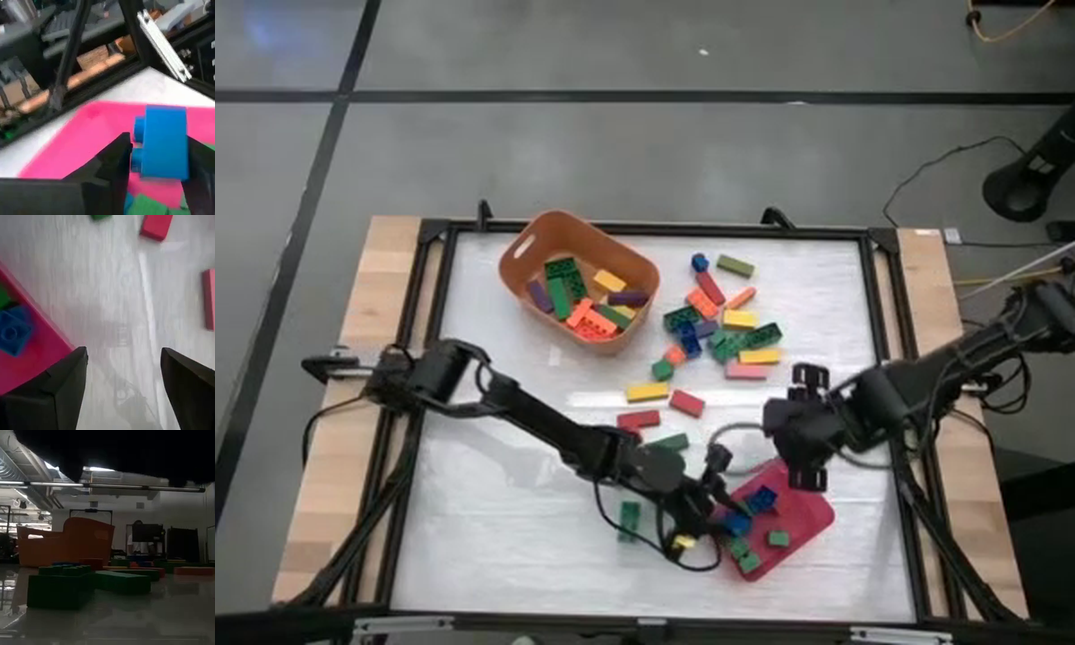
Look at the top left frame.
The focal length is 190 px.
Prompt: whether the tray at 85,137 is farther from the viewer than the small blue block at 166,141
Response: Yes.

Prompt: Along the viewing direction, how far away is point 39,85? Answer in a sentence.
Response: I'd estimate 674 millimetres.

Prompt: Need the closer of point 65,161 and point 24,159 to the camera. Tell me briefly.
Response: Should be point 65,161.

Prompt: Say the depth of point 171,92. Tell me briefly.
Response: Around 313 millimetres.

Prompt: checking depth order, point 52,22 or point 171,169 nearer the camera? Answer in a sentence.
Response: Point 171,169 is in front.

Prompt: Is point 169,177 more than 45 millimetres from where the picture was taken?
Response: Yes.

